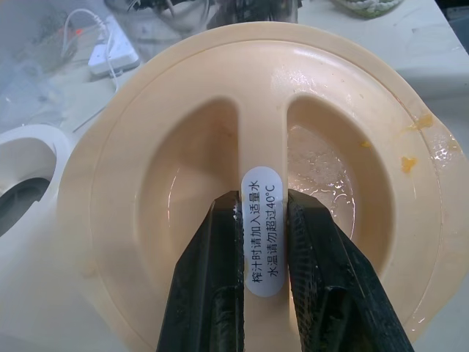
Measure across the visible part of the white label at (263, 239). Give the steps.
Physical size ≈ 4.0 cm
Endpoints: (261, 166), (266, 297)
Apparent size = √((266 − 261)² + (297 − 166)²) = 131 px
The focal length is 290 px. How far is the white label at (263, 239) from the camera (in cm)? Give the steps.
Distance = focal length × physical size ÷ apparent size = 290 × 4.0 ÷ 131 = 8.9 cm
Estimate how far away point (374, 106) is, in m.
0.102
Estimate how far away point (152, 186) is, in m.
0.103
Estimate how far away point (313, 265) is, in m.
0.065
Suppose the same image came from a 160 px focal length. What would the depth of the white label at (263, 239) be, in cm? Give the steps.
Distance = focal length × physical size ÷ apparent size = 160 × 4.0 ÷ 131 = 4.9 cm
